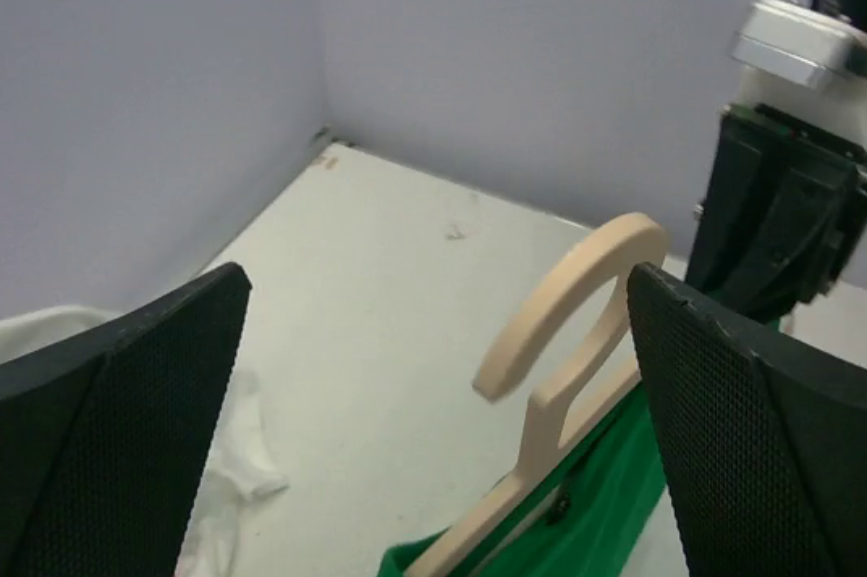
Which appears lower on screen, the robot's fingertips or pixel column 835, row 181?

In the picture, the robot's fingertips appear lower than pixel column 835, row 181.

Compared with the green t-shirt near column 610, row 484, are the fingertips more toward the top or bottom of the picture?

The fingertips are nearer the top of the picture than the green t-shirt near column 610, row 484.

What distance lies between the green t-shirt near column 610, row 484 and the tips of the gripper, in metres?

Around 0.177 m to the green t-shirt.

